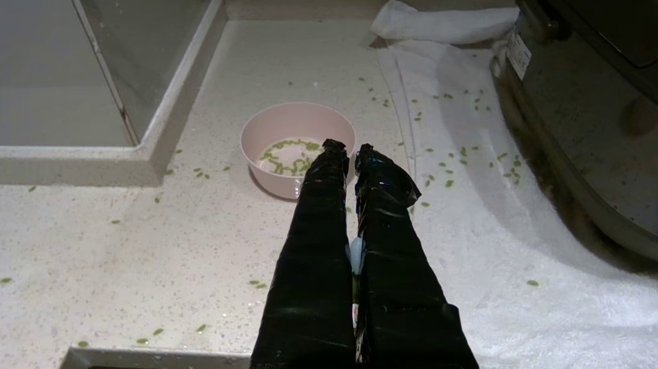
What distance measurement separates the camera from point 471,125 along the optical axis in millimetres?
496

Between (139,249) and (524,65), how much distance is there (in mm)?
417

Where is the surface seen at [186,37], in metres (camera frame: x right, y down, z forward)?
(-0.190, -0.196, 0.530)

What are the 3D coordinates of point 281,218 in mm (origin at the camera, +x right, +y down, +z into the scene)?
(-47, 34, 396)

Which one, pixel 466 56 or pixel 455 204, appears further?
pixel 466 56

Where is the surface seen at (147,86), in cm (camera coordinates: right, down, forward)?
(-19.1, -10.3, 41.4)

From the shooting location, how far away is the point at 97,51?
32.9 centimetres

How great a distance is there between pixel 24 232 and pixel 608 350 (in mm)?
518

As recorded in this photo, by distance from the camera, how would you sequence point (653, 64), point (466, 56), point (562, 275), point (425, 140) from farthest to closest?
point (466, 56) > point (425, 140) > point (562, 275) > point (653, 64)

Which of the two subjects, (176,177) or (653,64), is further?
(176,177)

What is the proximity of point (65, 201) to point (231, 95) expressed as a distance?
23.7cm

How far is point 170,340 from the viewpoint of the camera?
0.308 metres

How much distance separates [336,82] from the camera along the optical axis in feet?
1.849

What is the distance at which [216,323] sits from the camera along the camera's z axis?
0.320 m

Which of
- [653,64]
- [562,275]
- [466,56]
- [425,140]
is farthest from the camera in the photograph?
[466,56]

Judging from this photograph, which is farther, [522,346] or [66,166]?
[66,166]

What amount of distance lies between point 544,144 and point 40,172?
50.6 cm

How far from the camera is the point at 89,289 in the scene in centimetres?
33.3

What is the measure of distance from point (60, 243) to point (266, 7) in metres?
0.498

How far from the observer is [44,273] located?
343 millimetres

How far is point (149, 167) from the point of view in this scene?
0.397 m

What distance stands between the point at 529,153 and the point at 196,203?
36.8 cm

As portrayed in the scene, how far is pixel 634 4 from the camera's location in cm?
30.4
